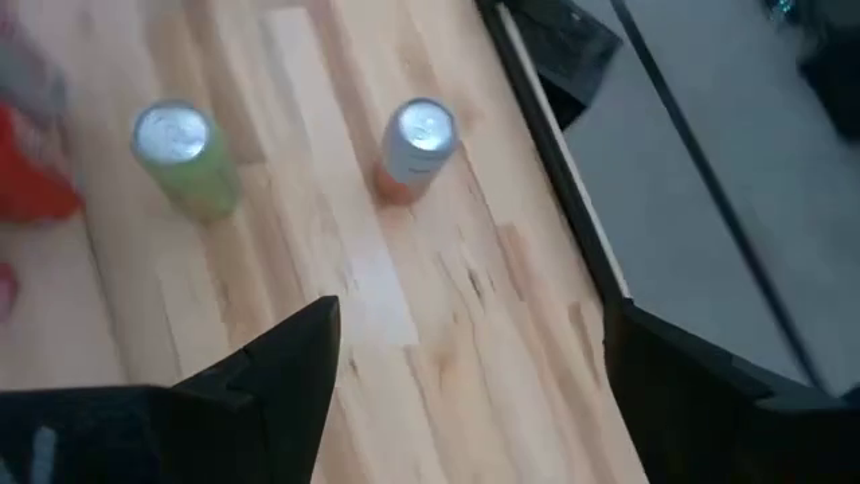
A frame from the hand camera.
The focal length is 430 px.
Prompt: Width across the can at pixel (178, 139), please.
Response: Approximately 2.6 inches.

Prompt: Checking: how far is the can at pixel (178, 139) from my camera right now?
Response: Approximately 12.7 inches.

